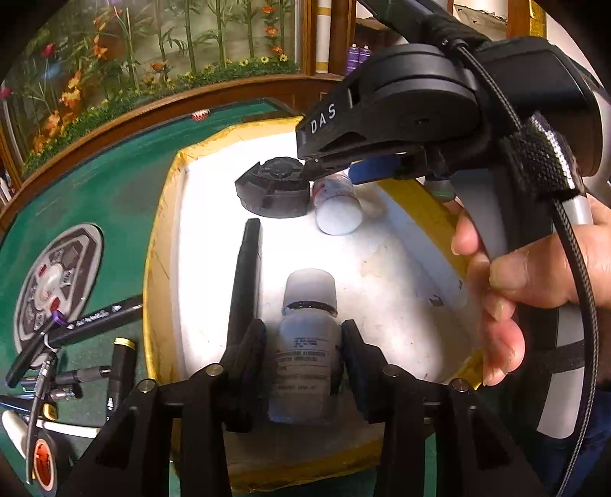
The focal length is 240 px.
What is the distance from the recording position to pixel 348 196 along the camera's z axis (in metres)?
0.165

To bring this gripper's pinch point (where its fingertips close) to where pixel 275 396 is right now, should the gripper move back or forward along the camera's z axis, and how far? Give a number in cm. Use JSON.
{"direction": "back", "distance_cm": 3.8}

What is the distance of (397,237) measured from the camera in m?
0.184

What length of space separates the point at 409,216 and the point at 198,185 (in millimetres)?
210

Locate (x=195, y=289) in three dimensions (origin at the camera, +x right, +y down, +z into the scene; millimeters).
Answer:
(-76, 19, 154)

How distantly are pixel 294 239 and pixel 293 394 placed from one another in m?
0.119

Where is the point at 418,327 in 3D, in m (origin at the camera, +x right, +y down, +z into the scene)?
(0.077, 0.042, 0.137)

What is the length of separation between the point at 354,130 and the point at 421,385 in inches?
3.75

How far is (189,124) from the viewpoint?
15.49 inches

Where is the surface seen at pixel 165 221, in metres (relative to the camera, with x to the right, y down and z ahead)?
(-0.109, -0.034, 0.163)

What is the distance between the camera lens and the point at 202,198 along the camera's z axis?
0.703 feet

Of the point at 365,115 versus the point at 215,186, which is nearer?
the point at 365,115

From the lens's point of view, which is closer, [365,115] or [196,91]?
[365,115]

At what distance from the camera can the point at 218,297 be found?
15.1 cm

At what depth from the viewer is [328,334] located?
0.355 ft

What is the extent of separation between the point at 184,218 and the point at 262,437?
0.189 metres

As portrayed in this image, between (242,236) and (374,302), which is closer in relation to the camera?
(374,302)

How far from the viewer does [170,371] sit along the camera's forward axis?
3.93 inches

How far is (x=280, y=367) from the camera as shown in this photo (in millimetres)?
100

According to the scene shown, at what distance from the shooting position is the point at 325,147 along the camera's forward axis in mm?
97

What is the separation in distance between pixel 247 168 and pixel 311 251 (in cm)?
12.2

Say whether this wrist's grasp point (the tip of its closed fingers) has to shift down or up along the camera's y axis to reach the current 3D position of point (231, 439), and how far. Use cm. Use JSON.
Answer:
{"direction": "down", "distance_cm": 6.2}

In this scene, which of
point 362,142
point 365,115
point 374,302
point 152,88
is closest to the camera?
point 365,115

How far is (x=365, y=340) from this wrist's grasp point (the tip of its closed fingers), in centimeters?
4.1

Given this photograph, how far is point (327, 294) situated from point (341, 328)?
0.064 feet

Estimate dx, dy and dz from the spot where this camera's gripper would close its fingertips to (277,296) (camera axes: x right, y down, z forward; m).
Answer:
(-0.016, -0.013, 0.022)

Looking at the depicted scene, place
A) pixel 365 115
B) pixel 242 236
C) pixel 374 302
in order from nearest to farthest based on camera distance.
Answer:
pixel 365 115
pixel 374 302
pixel 242 236
